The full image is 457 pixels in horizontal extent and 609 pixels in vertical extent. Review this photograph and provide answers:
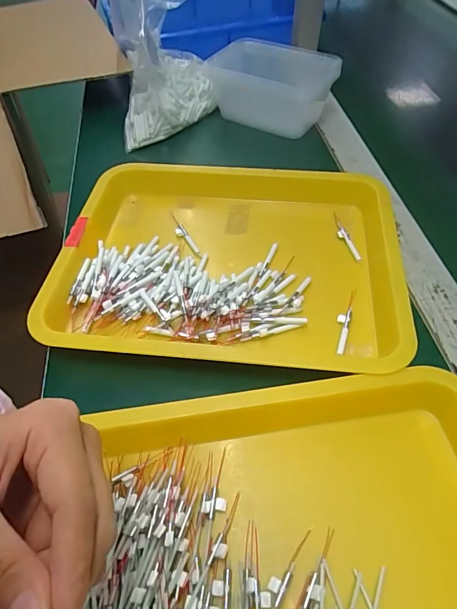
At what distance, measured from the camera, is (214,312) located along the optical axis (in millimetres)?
375

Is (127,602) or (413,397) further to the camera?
(413,397)

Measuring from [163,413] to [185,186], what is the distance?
0.300 m

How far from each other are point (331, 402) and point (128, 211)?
0.323 meters

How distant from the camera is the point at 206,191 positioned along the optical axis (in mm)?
504

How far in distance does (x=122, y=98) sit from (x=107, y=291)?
1.336ft

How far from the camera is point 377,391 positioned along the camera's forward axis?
31.2 cm

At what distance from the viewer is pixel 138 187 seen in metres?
0.499

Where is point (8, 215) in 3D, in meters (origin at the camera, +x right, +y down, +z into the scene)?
(-0.304, -0.123, 0.568)

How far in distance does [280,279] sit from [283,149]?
28.5 centimetres

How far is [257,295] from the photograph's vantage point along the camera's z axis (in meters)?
0.394

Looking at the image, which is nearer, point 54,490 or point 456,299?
point 54,490

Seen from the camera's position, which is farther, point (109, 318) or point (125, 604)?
point (109, 318)

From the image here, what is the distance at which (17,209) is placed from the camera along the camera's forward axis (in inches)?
22.63

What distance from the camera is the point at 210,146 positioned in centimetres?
62.6

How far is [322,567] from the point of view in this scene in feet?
0.856

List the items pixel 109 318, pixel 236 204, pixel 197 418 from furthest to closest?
pixel 236 204 > pixel 109 318 > pixel 197 418

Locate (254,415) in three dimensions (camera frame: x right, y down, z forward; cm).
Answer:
(2.0, 8.4, 31.0)

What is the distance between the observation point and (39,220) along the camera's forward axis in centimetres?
58.7

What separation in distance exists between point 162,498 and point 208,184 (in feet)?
1.165

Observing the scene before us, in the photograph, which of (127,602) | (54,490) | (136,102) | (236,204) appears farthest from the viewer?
(136,102)

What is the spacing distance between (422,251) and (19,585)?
43.7cm

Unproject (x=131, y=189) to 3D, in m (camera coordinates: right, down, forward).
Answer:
(-0.118, -0.140, 0.499)
